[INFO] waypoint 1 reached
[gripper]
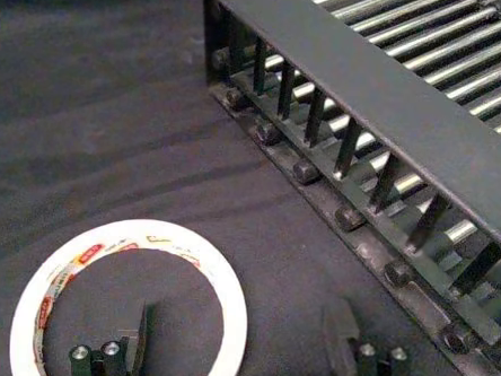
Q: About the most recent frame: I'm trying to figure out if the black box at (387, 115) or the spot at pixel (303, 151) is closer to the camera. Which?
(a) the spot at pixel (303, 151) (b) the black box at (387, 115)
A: (b) the black box at (387, 115)
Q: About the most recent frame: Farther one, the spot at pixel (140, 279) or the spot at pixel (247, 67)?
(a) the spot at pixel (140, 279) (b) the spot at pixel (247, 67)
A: (b) the spot at pixel (247, 67)
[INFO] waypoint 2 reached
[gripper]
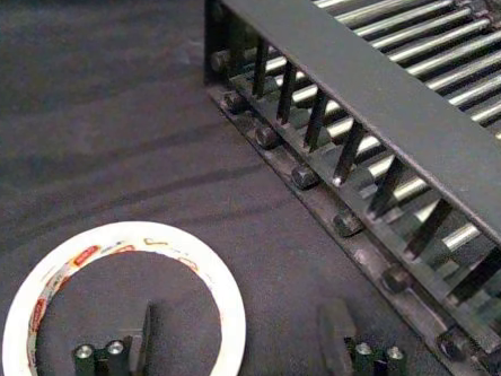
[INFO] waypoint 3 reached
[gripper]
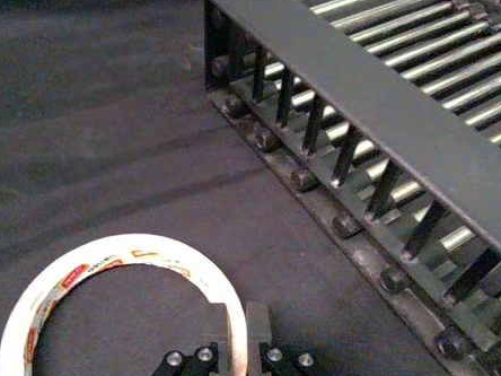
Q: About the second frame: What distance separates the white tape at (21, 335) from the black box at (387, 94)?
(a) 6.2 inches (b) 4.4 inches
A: (a) 6.2 inches
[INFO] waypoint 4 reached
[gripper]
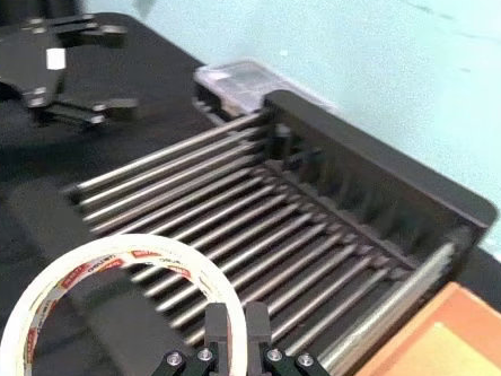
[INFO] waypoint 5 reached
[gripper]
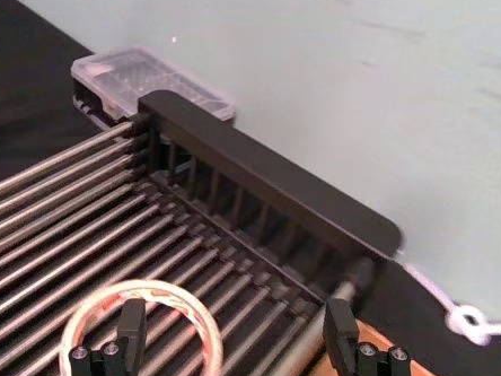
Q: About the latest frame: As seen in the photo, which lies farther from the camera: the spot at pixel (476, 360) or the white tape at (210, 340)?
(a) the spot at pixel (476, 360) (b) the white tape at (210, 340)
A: (a) the spot at pixel (476, 360)
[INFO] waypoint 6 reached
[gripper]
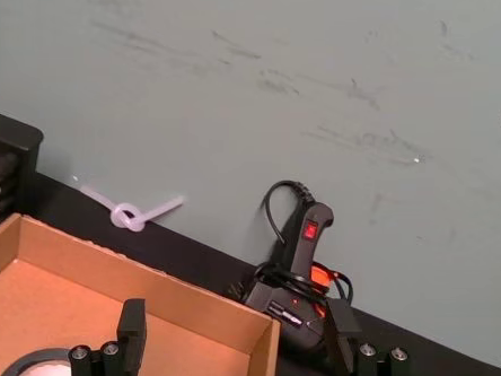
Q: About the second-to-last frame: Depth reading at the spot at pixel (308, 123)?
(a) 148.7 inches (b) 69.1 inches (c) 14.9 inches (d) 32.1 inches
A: (c) 14.9 inches
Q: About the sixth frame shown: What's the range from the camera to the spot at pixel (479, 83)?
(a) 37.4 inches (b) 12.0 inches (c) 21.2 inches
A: (b) 12.0 inches
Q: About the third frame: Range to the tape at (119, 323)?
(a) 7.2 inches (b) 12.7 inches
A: (a) 7.2 inches
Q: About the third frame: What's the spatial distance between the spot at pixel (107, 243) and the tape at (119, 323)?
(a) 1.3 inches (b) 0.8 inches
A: (a) 1.3 inches
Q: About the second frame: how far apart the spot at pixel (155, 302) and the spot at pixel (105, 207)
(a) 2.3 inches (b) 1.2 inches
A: (a) 2.3 inches
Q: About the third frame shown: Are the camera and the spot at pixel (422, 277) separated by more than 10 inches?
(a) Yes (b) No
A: (b) No
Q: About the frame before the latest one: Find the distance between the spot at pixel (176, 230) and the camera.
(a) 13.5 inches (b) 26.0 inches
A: (a) 13.5 inches
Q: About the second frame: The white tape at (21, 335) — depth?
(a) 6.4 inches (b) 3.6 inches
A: (a) 6.4 inches
